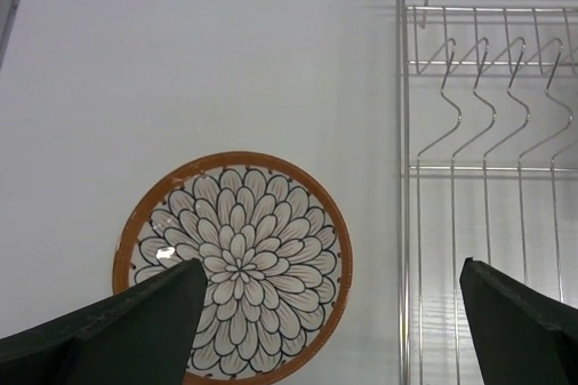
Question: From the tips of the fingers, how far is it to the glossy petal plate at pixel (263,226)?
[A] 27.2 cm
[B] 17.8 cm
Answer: A

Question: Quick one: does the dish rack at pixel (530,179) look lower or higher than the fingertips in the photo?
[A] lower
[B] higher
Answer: B

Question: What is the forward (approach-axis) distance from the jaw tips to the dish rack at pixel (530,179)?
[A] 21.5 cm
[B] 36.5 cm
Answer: A

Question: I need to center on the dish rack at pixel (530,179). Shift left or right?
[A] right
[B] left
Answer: A

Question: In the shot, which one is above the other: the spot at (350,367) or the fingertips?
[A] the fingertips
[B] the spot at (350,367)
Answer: A

